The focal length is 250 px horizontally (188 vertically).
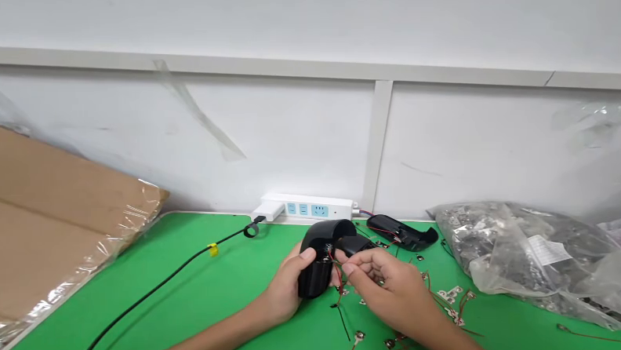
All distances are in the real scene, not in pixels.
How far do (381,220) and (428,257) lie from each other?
0.407 ft

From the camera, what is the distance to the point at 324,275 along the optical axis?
0.29 meters

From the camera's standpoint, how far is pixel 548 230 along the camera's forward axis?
0.34 metres

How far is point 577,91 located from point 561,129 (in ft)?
0.25

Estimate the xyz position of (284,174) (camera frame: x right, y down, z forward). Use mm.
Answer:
(-47, 4, 501)

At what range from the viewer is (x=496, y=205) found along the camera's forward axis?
1.361 ft

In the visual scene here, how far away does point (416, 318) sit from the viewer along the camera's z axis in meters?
0.19

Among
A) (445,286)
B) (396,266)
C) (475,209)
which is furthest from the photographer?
(475,209)

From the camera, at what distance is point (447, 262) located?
35.9 cm

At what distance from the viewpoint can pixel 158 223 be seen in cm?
52.4

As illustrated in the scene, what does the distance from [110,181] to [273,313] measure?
385 millimetres

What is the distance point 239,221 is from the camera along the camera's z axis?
1.688 feet

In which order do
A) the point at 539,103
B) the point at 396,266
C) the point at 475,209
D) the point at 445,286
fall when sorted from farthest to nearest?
the point at 475,209
the point at 539,103
the point at 445,286
the point at 396,266

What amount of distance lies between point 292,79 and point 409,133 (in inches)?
7.98

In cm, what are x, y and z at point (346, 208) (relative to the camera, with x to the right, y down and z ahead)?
(6.7, 8.6, 46.6)

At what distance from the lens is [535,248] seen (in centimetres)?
29.7

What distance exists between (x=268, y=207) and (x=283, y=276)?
0.784ft

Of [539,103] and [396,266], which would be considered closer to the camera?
[396,266]

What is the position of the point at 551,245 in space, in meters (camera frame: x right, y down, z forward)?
(0.361, 0.135, 0.295)

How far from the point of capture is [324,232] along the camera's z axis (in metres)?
0.28

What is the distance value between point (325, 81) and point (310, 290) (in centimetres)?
37.0
